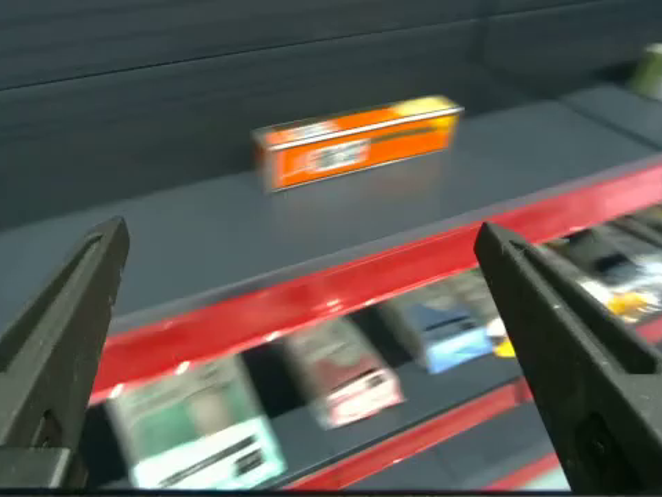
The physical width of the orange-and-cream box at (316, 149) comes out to 2 in.
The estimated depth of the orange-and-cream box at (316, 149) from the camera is 16 in.
